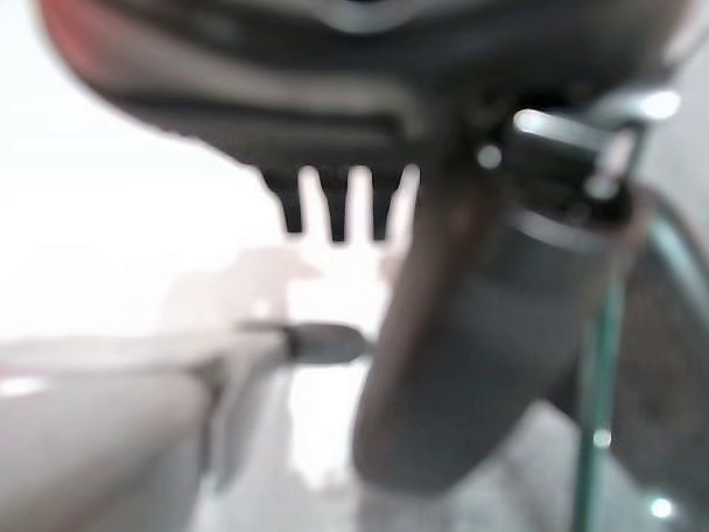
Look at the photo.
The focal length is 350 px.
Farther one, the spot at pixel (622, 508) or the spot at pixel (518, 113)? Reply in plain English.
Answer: The spot at pixel (622, 508), by depth.
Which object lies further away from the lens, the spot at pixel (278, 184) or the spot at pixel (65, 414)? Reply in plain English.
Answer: The farther one is the spot at pixel (278, 184).
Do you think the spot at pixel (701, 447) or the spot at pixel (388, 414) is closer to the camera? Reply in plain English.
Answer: Should be the spot at pixel (388, 414).
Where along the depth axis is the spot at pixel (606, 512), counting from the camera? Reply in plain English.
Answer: The depth is 12.3 cm.
